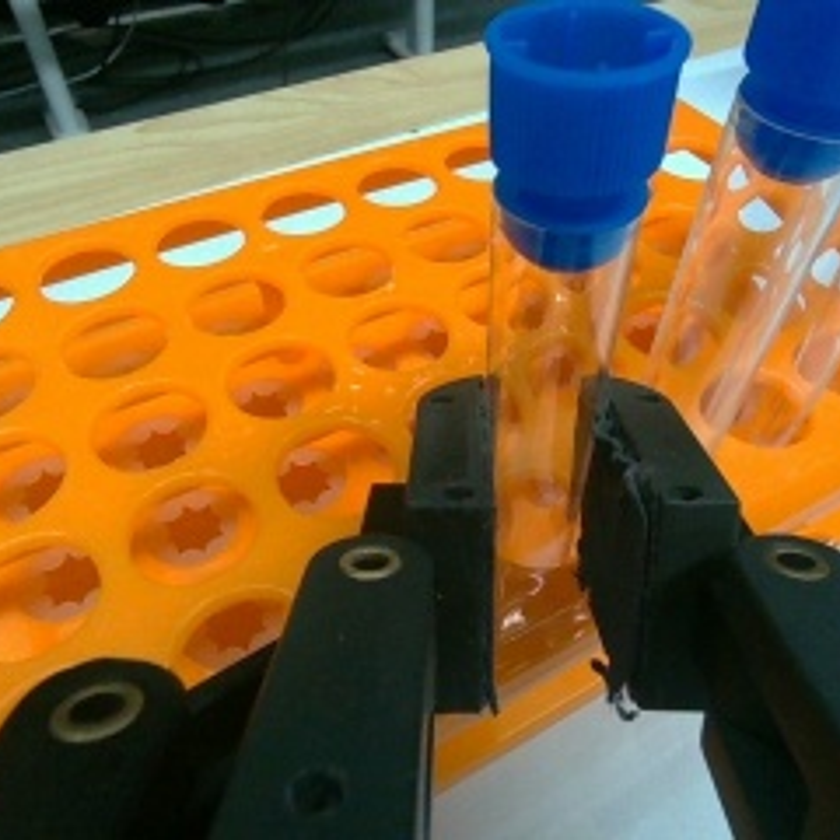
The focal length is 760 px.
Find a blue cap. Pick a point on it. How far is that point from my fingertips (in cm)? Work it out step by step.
Where the fingertips would meet: pixel (530, 471), depth ~ 11.4 cm
Blue cap: pixel (586, 54), depth ~ 6.0 cm
Forward = object depth - fingertip depth = 6.0 - 11.4 = -5.4 cm
Right of the fingertips ~ 0.0 cm
Down from the fingertips ~ -3.6 cm
Distance = sqrt(forward**2 + right**2 + down**2) = sqrt((-5.4)**2 + 0.0**2 + (-3.6)**2) = 6.5 cm
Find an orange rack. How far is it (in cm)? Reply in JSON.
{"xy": [64, 428], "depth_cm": 12.1}
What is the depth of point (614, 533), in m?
0.081
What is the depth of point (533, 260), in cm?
6.3
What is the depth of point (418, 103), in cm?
34.0
